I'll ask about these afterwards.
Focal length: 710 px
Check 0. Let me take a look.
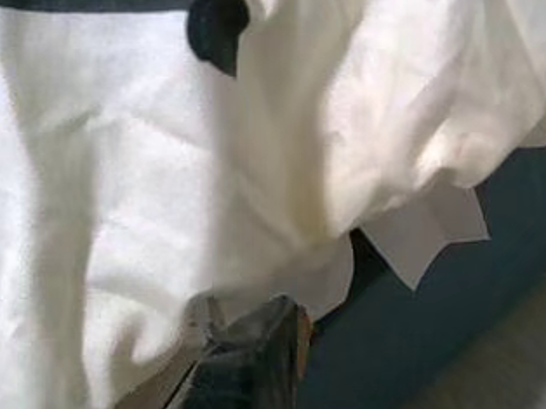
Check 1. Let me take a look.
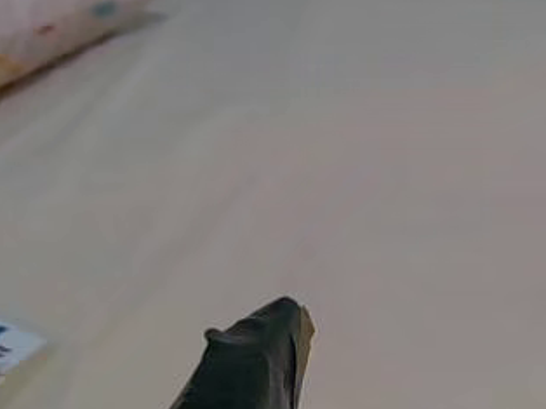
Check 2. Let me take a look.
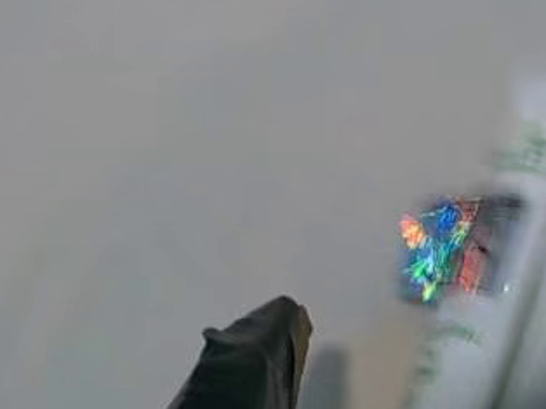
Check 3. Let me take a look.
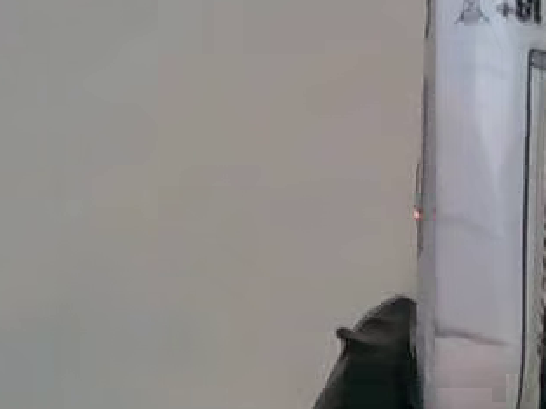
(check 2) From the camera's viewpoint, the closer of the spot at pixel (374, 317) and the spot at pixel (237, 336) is the spot at pixel (237, 336).
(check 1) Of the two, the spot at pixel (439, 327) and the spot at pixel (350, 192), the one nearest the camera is the spot at pixel (439, 327).
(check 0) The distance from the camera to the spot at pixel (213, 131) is 5.6 inches.
